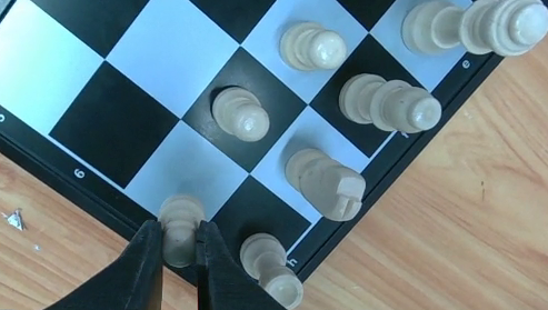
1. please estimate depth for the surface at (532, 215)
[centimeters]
22.8
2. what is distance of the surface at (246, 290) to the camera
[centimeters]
9.1
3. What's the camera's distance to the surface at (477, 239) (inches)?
8.8
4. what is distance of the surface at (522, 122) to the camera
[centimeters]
21.5
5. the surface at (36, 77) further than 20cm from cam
nope
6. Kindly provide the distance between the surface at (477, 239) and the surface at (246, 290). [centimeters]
16.2
